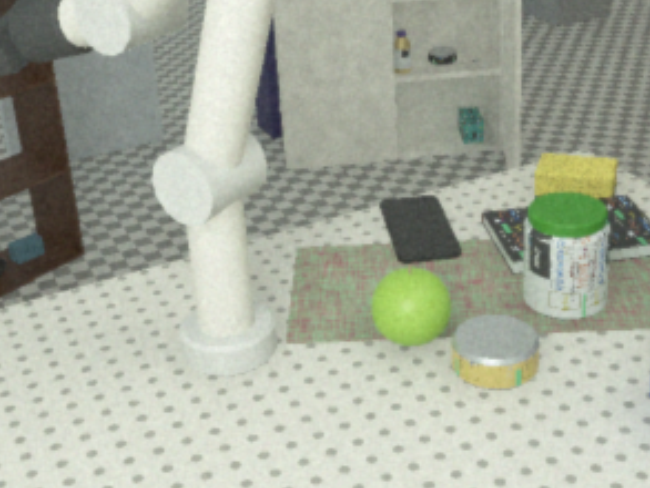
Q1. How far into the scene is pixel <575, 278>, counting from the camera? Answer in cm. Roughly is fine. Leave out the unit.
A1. 109

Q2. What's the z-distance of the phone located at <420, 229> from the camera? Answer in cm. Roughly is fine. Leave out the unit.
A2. 130

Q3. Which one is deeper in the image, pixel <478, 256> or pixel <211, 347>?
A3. pixel <478, 256>

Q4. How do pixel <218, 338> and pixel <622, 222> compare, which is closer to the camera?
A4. pixel <218, 338>

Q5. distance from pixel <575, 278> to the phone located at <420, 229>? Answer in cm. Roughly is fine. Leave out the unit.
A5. 26

